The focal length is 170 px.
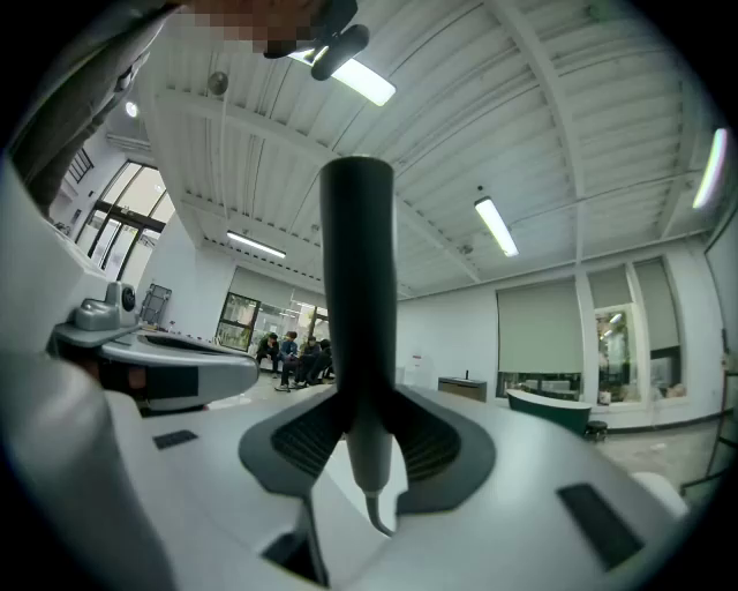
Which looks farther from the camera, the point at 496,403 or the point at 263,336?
the point at 263,336

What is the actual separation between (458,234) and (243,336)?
524.6 centimetres

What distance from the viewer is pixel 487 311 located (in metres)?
3.144

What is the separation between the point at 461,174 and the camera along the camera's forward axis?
1496 millimetres

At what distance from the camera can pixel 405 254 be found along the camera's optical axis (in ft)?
10.336

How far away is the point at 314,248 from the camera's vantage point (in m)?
3.279

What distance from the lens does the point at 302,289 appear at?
4.929 metres

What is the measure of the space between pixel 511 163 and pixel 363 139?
148.1cm

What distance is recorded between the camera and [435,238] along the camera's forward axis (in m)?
2.335

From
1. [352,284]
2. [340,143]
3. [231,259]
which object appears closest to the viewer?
[352,284]

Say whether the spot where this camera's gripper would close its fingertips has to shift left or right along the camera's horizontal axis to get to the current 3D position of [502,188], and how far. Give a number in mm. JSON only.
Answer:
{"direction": "right", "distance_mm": 1479}

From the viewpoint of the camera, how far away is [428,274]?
371.1cm

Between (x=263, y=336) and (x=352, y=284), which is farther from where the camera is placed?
(x=263, y=336)

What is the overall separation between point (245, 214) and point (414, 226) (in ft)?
9.387

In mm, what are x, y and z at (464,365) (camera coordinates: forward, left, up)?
(3175, -1912, -1406)

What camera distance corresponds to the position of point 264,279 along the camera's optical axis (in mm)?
4376

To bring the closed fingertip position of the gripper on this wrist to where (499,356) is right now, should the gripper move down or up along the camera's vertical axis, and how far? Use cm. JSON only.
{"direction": "down", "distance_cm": 106.4}

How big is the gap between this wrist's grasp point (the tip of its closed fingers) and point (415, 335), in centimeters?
448.1

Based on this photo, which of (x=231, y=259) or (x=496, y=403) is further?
(x=231, y=259)

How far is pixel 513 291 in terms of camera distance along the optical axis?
2.832 m

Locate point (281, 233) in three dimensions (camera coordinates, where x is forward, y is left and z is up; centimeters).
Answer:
(292.8, 164.2, 116.4)

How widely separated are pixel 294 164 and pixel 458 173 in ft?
6.026

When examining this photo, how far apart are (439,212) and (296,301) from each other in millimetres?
4265

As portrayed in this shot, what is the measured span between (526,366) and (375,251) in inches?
146.43

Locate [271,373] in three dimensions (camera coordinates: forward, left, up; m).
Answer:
(3.745, 2.429, -1.890)

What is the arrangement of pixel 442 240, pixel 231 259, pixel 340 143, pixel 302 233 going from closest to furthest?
pixel 340 143 < pixel 442 240 < pixel 302 233 < pixel 231 259

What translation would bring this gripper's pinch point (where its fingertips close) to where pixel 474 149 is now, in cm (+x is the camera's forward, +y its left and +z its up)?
(109.2, -98.3, 143.3)
